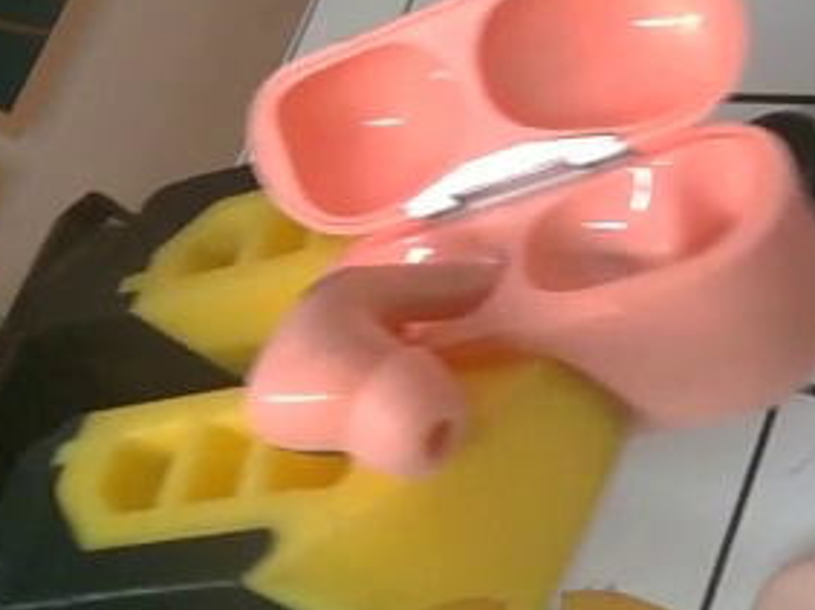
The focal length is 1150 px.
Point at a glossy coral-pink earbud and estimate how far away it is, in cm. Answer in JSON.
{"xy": [333, 385], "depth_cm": 10.7}
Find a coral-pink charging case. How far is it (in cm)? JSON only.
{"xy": [521, 131], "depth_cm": 12.5}
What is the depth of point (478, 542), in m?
0.116
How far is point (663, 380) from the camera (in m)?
0.118
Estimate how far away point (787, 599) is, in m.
0.312
